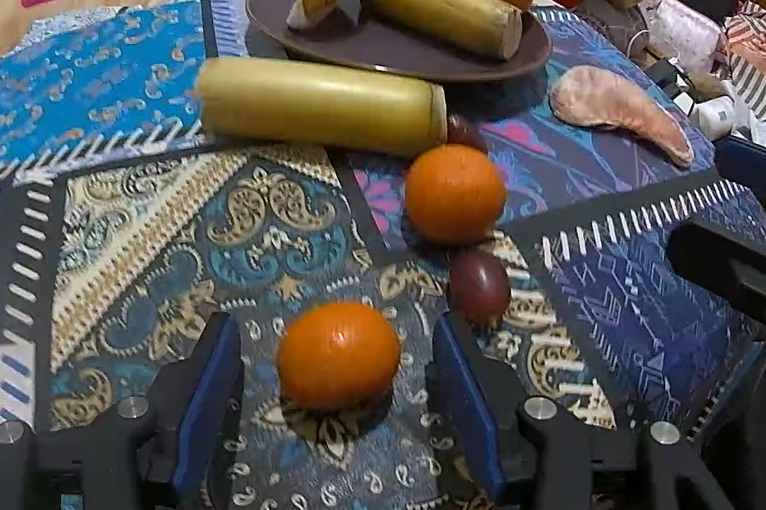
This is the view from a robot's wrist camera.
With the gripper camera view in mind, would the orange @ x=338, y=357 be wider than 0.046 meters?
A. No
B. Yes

A. No

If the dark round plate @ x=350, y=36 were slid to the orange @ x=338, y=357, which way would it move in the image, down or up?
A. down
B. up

A. down

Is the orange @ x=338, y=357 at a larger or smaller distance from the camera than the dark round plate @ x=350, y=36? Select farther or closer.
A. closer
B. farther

A. closer

